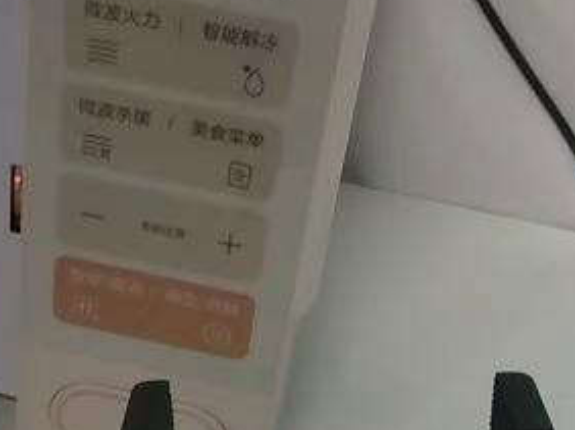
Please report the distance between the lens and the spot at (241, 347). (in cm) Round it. ~24 centimetres.
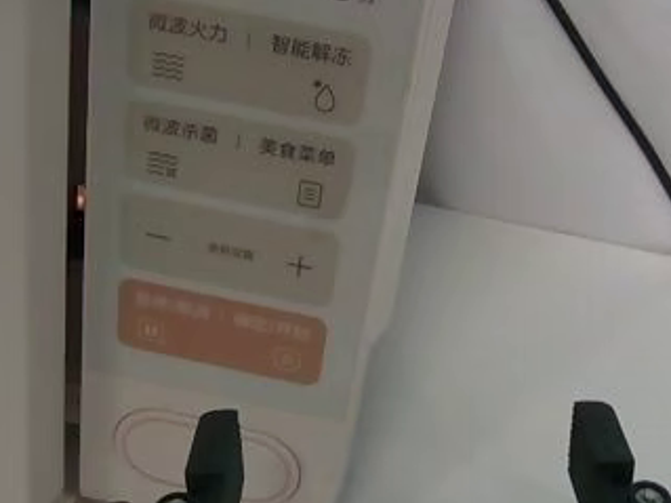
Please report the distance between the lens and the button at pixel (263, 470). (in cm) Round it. ~27 centimetres.
